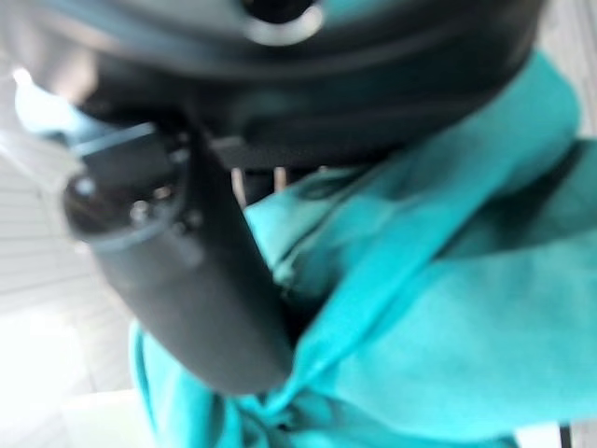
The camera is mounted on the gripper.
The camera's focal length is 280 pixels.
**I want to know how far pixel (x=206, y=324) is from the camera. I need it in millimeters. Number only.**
67

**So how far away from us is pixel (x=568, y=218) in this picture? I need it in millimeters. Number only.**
68

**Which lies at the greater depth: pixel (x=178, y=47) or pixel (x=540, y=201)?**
pixel (x=540, y=201)

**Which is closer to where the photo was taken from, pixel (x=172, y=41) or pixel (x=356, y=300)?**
pixel (x=172, y=41)

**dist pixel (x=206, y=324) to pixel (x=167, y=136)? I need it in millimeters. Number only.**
42

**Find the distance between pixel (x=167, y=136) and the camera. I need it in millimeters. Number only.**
53

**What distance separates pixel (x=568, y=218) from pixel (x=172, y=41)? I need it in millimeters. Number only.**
93

